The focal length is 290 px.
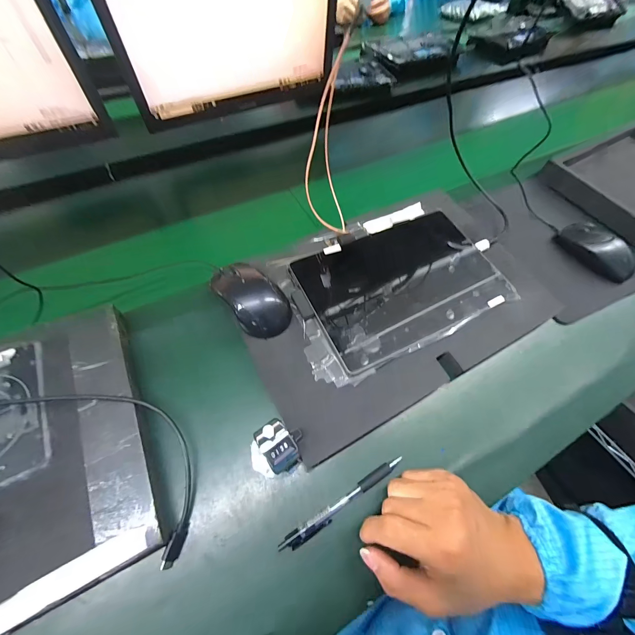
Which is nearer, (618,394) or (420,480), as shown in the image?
(420,480)

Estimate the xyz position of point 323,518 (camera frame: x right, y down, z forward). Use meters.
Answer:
(0.006, 0.189, 0.277)

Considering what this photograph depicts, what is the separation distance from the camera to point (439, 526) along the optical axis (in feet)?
0.753

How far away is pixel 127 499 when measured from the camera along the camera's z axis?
25.4 cm

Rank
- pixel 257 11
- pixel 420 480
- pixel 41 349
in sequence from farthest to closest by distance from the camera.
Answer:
pixel 257 11, pixel 41 349, pixel 420 480

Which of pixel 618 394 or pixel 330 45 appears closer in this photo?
pixel 618 394

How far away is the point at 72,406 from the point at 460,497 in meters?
0.371

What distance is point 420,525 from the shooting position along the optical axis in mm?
233

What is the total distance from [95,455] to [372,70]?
0.961 meters

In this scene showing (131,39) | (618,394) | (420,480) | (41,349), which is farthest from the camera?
(131,39)

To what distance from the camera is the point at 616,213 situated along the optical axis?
1.585 feet

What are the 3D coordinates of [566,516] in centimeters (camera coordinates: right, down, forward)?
(21.5, 17.1, 25.4)

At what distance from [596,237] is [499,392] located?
0.307 m

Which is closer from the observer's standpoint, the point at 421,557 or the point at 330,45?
the point at 421,557

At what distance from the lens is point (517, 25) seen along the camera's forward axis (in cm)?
94.4

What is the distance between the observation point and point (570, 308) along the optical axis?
1.353 ft

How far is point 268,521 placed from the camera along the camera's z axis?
278 millimetres

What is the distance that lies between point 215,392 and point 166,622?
0.191 m

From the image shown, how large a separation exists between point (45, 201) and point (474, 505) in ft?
2.359

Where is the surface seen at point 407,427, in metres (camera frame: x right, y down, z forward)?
(0.101, 0.124, 0.332)

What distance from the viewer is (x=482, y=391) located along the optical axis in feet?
1.147

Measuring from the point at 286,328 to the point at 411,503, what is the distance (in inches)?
8.37

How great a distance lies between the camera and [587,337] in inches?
15.63
